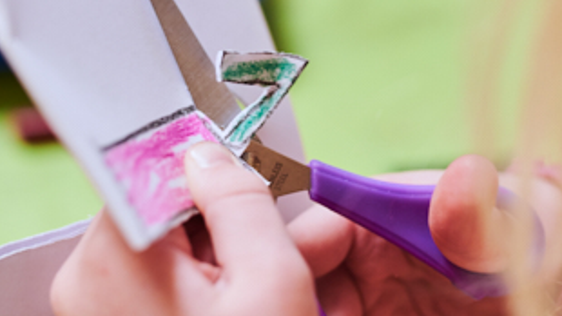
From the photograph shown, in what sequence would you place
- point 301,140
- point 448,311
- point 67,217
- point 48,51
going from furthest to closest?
point 67,217, point 448,311, point 301,140, point 48,51

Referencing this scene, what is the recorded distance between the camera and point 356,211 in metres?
0.31

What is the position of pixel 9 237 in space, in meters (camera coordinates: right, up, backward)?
(-0.16, -0.05, -0.47)

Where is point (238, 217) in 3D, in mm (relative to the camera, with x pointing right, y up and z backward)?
(-14, -18, -258)

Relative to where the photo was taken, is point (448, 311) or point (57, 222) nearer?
point (448, 311)

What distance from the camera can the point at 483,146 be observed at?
12.6 inches

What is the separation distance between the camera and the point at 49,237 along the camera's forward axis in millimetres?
294

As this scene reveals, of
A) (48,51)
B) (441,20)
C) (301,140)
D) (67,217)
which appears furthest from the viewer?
(441,20)

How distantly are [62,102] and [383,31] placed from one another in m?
0.37

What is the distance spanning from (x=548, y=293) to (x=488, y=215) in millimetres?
54

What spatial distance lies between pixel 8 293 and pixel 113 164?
79 mm

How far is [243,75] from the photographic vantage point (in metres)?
0.29

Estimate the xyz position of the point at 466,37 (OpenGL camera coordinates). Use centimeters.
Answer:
(7, 4, -31)

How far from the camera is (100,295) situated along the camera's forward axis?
0.26 m

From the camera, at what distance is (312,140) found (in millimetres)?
476

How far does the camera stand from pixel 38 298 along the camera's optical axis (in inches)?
11.6

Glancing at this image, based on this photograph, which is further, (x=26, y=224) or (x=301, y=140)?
(x=26, y=224)

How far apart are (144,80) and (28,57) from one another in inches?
1.7

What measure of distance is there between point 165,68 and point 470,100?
0.13 metres

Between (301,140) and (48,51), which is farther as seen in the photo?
(301,140)

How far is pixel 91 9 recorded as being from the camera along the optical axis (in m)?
0.25

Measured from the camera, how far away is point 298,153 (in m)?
0.31

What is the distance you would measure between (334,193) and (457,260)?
2.4 inches
